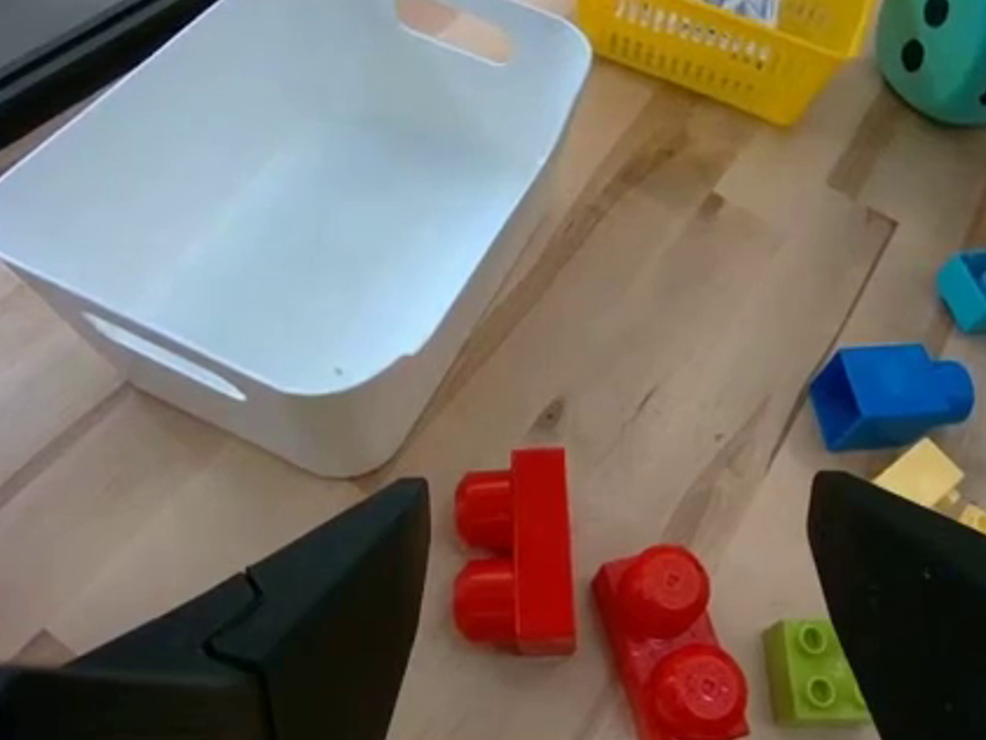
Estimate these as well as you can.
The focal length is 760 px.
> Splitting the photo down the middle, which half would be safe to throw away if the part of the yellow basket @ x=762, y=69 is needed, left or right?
Left
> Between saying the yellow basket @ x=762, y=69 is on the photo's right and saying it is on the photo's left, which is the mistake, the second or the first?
The second
